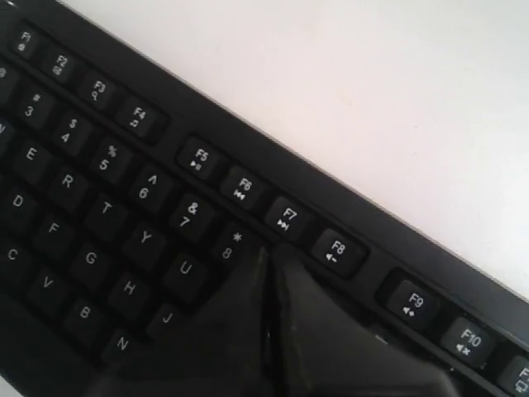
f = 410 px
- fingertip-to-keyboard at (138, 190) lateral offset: left 4.8 centimetres
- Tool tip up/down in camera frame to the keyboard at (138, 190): up
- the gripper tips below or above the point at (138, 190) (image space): below
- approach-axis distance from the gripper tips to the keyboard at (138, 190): 4.2 centimetres
